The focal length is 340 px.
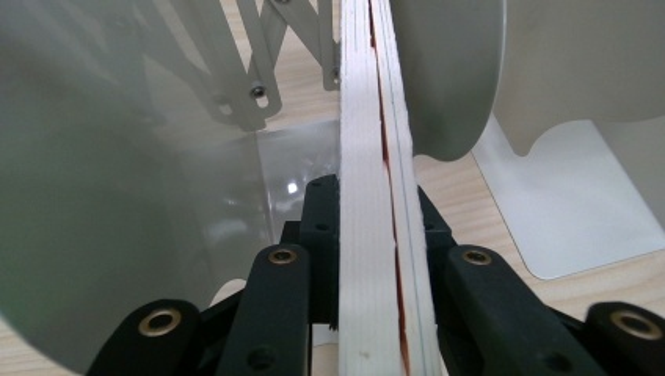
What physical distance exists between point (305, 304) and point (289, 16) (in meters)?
0.142

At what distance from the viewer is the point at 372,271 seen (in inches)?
2.72

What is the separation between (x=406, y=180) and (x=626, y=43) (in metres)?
0.107

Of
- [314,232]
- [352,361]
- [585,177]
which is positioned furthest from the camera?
[585,177]

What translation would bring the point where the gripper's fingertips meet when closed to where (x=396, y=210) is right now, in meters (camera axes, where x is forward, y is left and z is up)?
(-0.038, -0.005, 0.002)

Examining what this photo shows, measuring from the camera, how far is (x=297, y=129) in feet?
0.761

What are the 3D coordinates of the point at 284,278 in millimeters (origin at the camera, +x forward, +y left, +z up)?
(67, 9, -18)

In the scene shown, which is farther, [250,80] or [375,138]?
[250,80]

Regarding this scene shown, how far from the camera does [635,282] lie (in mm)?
185

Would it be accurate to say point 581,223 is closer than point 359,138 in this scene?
No

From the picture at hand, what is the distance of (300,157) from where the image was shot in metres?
0.223

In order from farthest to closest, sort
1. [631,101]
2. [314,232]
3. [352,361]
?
[631,101]
[314,232]
[352,361]

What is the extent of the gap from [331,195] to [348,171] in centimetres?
2.1

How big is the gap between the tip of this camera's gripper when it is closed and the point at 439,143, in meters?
0.036

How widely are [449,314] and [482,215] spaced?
0.476 feet

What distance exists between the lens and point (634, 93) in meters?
0.121

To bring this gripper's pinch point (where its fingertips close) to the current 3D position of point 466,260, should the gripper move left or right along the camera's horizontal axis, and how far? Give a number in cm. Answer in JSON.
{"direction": "right", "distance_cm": 1.9}

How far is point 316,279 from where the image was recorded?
0.260 feet

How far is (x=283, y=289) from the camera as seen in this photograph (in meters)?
0.064

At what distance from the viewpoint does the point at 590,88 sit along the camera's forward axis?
0.451 feet

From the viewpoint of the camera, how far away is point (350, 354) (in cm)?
6.1

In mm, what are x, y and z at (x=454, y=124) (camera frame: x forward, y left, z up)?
(103, -37, 19)

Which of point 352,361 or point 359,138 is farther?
point 359,138

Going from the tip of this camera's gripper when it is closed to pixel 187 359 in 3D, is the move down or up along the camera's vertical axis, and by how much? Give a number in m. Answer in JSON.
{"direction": "down", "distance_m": 0.021}

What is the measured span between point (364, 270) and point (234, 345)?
0.094 ft

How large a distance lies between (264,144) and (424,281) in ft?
0.587

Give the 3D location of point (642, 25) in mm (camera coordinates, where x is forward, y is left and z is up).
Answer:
(113, -103, 54)
